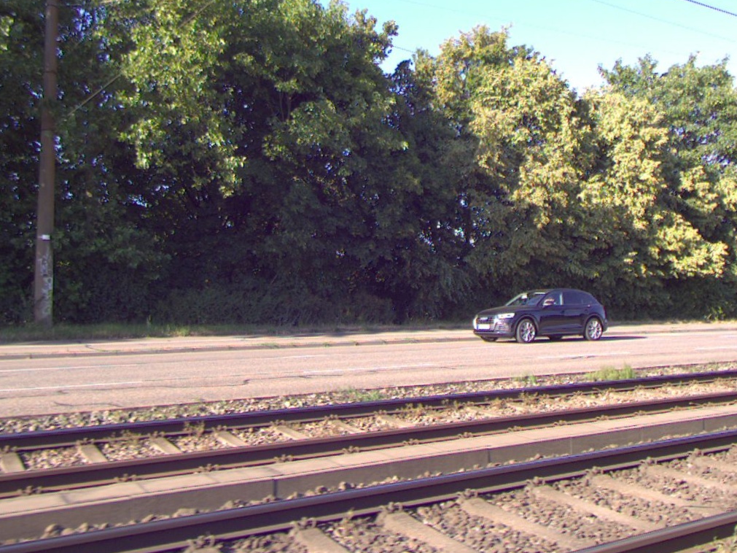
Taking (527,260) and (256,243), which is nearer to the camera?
(256,243)

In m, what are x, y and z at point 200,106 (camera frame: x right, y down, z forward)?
(-4.89, -4.73, 20.65)

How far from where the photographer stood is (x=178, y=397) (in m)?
8.98

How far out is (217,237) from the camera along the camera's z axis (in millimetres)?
26707

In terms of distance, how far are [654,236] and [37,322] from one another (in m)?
26.2

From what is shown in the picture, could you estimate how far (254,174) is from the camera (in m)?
23.4

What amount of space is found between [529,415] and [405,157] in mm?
19337

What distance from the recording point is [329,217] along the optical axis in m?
24.4

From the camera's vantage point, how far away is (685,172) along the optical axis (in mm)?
35137

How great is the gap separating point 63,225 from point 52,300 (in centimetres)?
250

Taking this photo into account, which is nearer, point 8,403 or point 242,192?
point 8,403

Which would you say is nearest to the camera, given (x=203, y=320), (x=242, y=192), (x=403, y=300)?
(x=203, y=320)

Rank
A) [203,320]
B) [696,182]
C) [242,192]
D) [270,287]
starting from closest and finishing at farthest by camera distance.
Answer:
[203,320] → [270,287] → [242,192] → [696,182]

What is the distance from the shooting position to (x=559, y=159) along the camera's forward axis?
34377 millimetres

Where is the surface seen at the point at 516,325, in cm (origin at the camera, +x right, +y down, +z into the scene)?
(448, 142, 2208)

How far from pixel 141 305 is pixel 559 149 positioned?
761 inches

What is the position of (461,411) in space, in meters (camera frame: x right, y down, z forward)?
(1.08, 1.53, 8.59)

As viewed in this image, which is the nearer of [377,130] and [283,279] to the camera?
[377,130]

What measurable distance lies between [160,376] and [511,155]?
79.5 ft

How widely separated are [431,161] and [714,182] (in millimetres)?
15402

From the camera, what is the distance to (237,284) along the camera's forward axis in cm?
2478

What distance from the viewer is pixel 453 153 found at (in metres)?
28.9

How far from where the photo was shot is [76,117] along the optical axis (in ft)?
72.6
